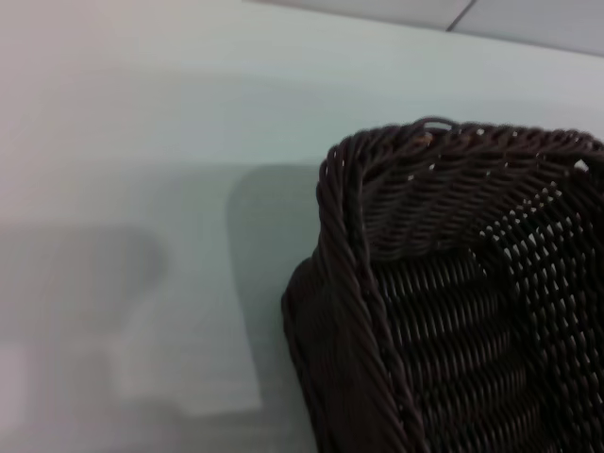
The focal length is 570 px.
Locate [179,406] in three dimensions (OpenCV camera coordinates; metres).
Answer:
(-0.058, 0.089, 0.291)

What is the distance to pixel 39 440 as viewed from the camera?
0.261 meters

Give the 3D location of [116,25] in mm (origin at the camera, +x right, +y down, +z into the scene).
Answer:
(-115, -131, 371)

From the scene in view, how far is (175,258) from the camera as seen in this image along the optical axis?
12.70 inches

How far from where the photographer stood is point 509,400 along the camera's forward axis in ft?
1.183

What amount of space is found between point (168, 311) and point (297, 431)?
9.4 cm

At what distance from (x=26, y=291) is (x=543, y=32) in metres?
0.486

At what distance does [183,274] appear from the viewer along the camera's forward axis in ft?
1.051

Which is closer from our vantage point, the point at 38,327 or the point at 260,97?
the point at 38,327

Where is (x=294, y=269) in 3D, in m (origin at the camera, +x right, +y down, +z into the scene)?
(0.000, 0.024, 0.338)

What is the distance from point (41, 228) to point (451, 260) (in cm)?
25.4

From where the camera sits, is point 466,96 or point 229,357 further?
point 466,96

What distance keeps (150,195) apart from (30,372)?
113mm

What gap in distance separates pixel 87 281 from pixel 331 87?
227 millimetres

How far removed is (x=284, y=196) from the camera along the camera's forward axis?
36.9 cm

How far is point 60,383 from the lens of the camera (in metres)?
0.274

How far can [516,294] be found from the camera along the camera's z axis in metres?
0.389

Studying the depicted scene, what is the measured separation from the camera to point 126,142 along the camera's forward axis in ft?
1.118

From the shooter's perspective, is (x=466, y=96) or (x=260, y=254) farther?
(x=466, y=96)

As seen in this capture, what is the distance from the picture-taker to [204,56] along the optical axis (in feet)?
1.280

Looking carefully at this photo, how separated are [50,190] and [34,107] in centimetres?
5.2
